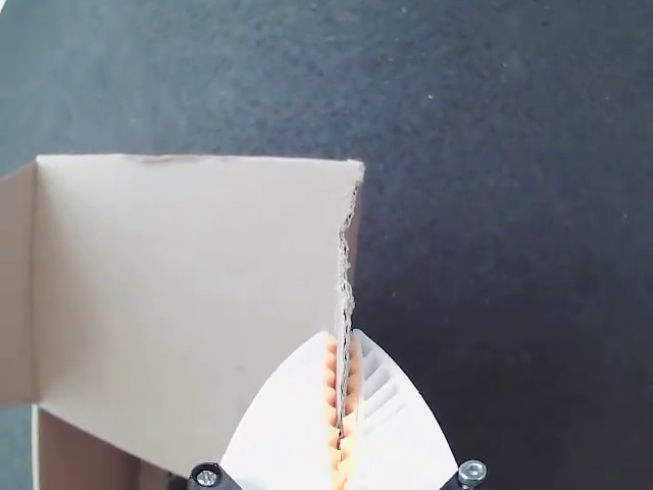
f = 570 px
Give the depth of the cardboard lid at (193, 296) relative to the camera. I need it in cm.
Approximately 19.5 centimeters.

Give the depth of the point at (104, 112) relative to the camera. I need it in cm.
Approximately 37.8 centimeters.

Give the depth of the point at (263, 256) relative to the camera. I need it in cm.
Approximately 18.4 centimeters.

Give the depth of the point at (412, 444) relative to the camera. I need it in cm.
Approximately 11.0 centimeters.

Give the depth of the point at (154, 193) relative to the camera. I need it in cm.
Approximately 20.0 centimeters.

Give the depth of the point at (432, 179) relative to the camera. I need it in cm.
Approximately 28.2 centimeters.

